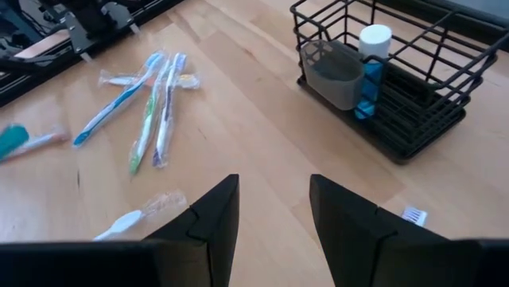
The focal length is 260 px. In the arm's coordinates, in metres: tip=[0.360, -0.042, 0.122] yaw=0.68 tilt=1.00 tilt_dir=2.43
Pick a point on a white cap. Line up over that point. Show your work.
White cap: pixel (375, 35)
Spot straight below the gripper: (309, 252)
Error right in the image ≈ 0.075 m
Error up in the image ≈ 0.129 m
Image right, in the arm's axes = (cos(yaw), sin(yaw)) = (cos(0.68), sin(0.68)) = (0.778, 0.629)
Image up, in the arm's axes = (-sin(yaw), cos(yaw)) = (-0.629, 0.778)
Move = error right × image right + error up × image up = 0.075 × (0.778, 0.629) + 0.129 × (-0.629, 0.778) = (-0.023, 0.148) m
New position = tip + move = (0.360, -0.042) + (-0.023, 0.148) = (0.337, 0.106) m
Distance to move = √((-0.023)² + 0.148²) = 0.150 m
Already lined up (within 0.02 m)? 0.150 ≥ 0.02, so no
